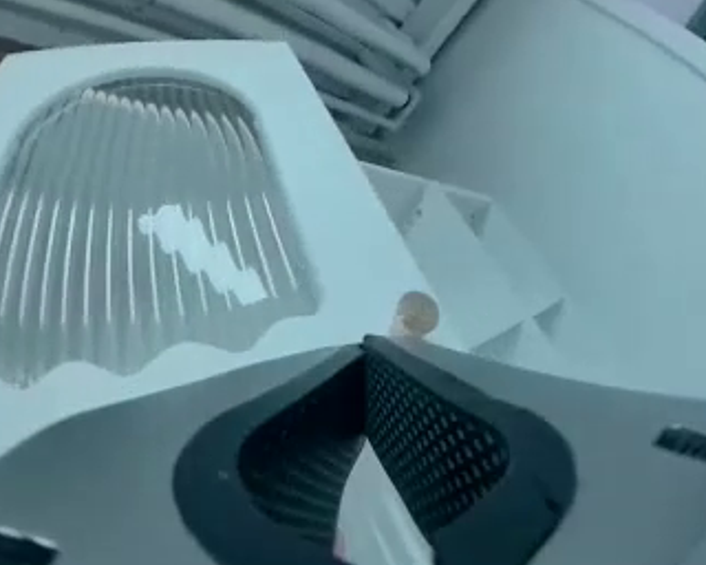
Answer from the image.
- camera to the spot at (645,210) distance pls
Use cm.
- The camera depth at the spot at (645,210) is 81.1 centimeters.
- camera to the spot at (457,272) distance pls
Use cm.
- The camera depth at the spot at (457,272) is 62.9 centimeters.
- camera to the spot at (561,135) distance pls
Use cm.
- The camera depth at the spot at (561,135) is 95.6 centimeters.
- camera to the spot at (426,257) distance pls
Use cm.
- The camera depth at the spot at (426,257) is 67.9 centimeters.
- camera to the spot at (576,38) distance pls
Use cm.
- The camera depth at the spot at (576,38) is 83.2 centimeters.
